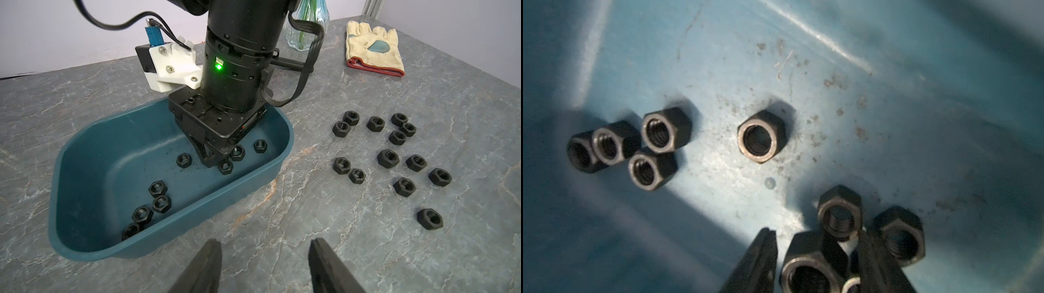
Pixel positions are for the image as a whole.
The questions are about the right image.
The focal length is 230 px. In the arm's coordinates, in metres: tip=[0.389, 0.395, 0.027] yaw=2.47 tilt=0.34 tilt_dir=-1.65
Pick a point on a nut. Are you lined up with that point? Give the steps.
Nut: pixel (810, 279)
Going straight down, the gripper lands at: (815, 244)
Offset right in the image ≈ -0.002 m
Offset up in the image ≈ -0.013 m
Image right, in the arm's axes = (cos(yaw), sin(yaw)) = (cos(2.47), sin(2.47)) = (-0.783, 0.622)
Image up, in the arm's axes = (-sin(yaw), cos(yaw)) = (-0.622, -0.783)
Move = offset right × image right + offset up × image up = -0.002 × (-0.783, 0.622) + (-0.013) × (-0.622, -0.783) = (0.010, 0.009) m
Target = tip + move = (0.389, 0.395) + (0.010, 0.009) = (0.399, 0.404) m
Length of the move = √(0.010² + 0.009²) = 0.013 m
Lined up (within 0.02 m)? 0.013 < 0.02, so yes
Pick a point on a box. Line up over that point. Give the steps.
Box: pixel (841, 28)
Going straight down, the gripper lands at: (815, 244)
Offset right in the image ≈ 0.008 m
Offset up in the image ≈ 0.080 m
Image right, in the arm's axes = (cos(yaw), sin(yaw)) = (cos(2.47), sin(2.47)) = (-0.783, 0.622)
Image up, in the arm's axes = (-sin(yaw), cos(yaw)) = (-0.622, -0.783)
Move = offset right × image right + offset up × image up = 0.008 × (-0.783, 0.622) + 0.080 × (-0.622, -0.783) = (-0.056, -0.058) m
Target = tip + move = (0.389, 0.395) + (-0.056, -0.058) = (0.333, 0.337) m
Length of the move = √((-0.056)² + (-0.058)²) = 0.081 m
Lined up before the move (within 0.02 m)? 0.081 ≥ 0.02, so no
